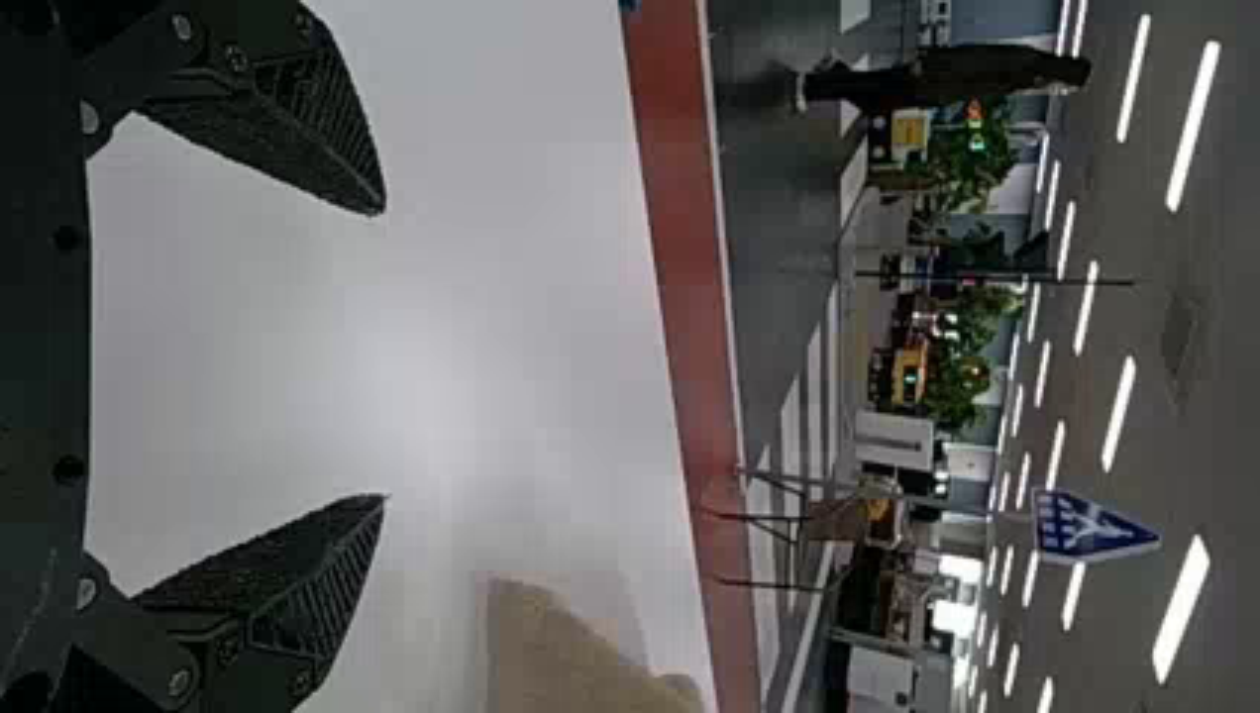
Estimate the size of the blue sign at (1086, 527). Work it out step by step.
Actual size ≈ 54.3 cm
Edges: (1035, 527), (1145, 527)
Apparent size = 1145 - 1035 = 110 px
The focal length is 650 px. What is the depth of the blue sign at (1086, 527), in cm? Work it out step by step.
Distance = focal length × actual size / apparent size = 650 × 54.3 / 110 = 320.9 cm
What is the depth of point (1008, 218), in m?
11.519
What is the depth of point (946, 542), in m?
10.974
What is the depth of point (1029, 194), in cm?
1133.6
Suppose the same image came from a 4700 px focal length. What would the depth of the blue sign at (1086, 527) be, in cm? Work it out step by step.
Distance = focal length × actual size / apparent size = 4700 × 54.3 / 110 = 2320.1 cm
